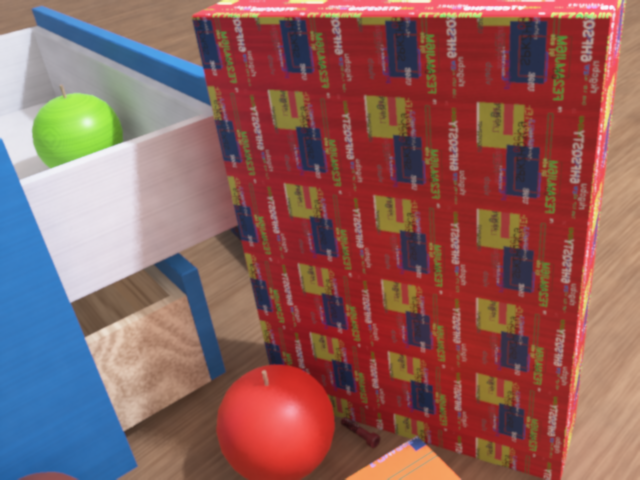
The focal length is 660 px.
The point at (151,279) from the bolt at (361,432), distance?
1. 7 inches
2. 10 inches
3. 3 inches
4. 5 inches
1
What's the camera's distance to the bolt at (361,432)?
1. 17 inches
2. 31 inches
3. 9 inches
1
How far does the point at (151,279) lie from the point of view of this shot?
1. 52 inches
2. 88 inches
3. 18 inches
4. 31 inches
3
Tell which is farther away: the point at (513,416) or the point at (566,284).
1. the point at (566,284)
2. the point at (513,416)
2
how much behind the point at (274,24) is the point at (250,353)
1. 17 inches
2. 4 inches
3. 8 inches
3
